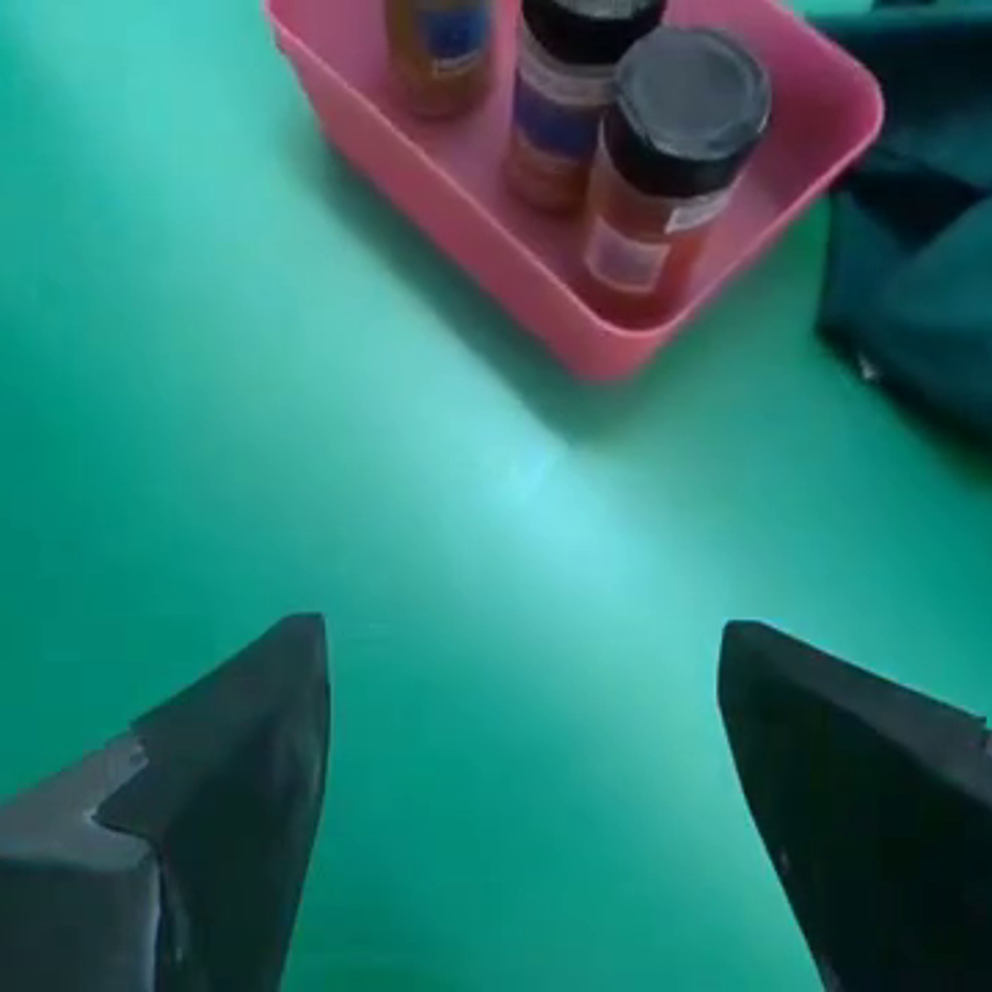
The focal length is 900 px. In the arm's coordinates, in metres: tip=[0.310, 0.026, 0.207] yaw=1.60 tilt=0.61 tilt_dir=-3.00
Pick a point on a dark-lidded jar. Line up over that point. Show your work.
Dark-lidded jar: pixel (684, 125)
Spot straight below the gripper: (519, 700)
Gap right in the image ~ 0.046 m
Gap up in the image ~ 0.151 m
Image right, in the arm's axes = (cos(yaw), sin(yaw)) = (cos(1.60), sin(1.60)) = (-0.029, 1.000)
Image up, in the arm's axes = (-sin(yaw), cos(yaw)) = (-1.000, -0.029)
Move = gap right * image right + gap up * image up = 0.046 * (-0.029, 1.000) + 0.151 * (-1.000, -0.029) = (-0.152, 0.042) m
New position = tip + move = (0.310, 0.026) + (-0.152, 0.042) = (0.158, 0.068) m
Length of the move = sqrt((-0.152)**2 + 0.042**2) = 0.158 m
Lined up already (within 0.02 m)? 0.158 >= 0.02, so no
